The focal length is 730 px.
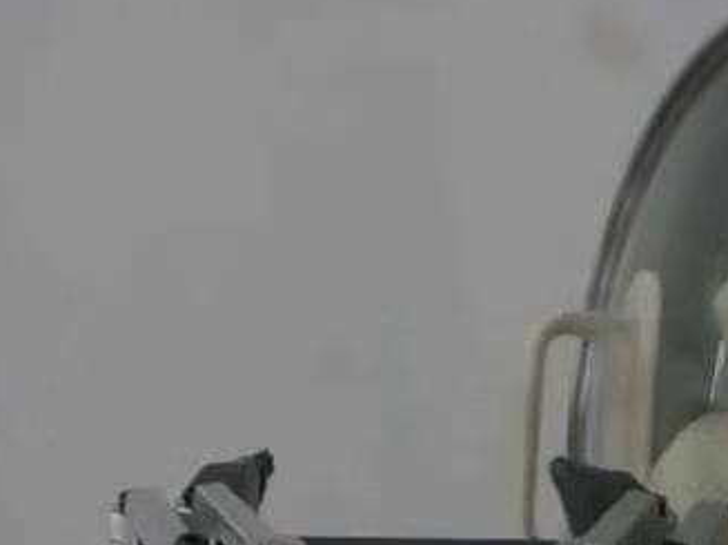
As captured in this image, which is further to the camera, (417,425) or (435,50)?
(435,50)

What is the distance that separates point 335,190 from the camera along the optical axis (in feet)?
1.905

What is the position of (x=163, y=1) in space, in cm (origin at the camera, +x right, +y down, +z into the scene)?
(-16.6, -22.5, 61.7)

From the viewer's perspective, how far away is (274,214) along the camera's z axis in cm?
57.7

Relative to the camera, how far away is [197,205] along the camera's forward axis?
579 mm

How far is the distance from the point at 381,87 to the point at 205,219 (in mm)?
177

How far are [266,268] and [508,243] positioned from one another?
190 mm

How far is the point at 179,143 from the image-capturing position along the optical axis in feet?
1.938

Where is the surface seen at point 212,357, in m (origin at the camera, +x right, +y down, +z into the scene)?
(-0.114, 0.064, 0.553)

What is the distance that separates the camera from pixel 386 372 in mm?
549

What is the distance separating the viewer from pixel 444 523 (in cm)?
52.6

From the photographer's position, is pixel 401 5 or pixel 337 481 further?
pixel 401 5

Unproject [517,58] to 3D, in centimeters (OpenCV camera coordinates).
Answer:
(12.8, -17.7, 60.8)

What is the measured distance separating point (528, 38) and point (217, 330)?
0.350 metres

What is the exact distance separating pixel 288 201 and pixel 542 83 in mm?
231

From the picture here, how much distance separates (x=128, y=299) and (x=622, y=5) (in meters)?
0.475

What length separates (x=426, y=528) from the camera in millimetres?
526

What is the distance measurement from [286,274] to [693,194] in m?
0.316

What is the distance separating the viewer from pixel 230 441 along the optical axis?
0.539 m

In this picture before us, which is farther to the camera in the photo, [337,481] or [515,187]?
[515,187]

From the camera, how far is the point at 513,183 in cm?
58.4
